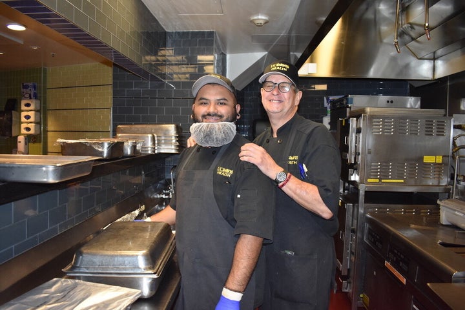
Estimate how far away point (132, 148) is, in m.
2.641
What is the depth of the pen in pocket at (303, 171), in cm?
172.6
